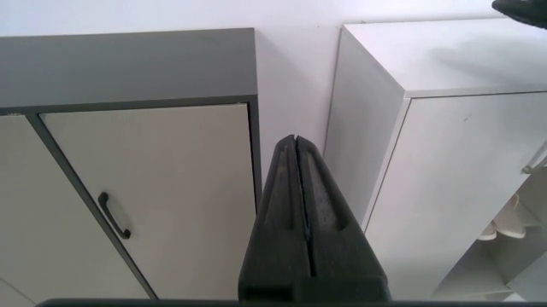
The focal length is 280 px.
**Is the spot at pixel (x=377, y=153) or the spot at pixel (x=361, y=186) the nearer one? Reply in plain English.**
The spot at pixel (x=377, y=153) is closer.

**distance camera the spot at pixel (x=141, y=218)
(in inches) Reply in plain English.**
Its depth is about 16.6 in.

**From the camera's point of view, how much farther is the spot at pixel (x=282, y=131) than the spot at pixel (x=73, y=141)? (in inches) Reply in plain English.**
The spot at pixel (x=282, y=131) is farther by 11.7 in.

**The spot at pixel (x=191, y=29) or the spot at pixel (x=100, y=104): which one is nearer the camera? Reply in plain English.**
The nearer one is the spot at pixel (x=100, y=104).

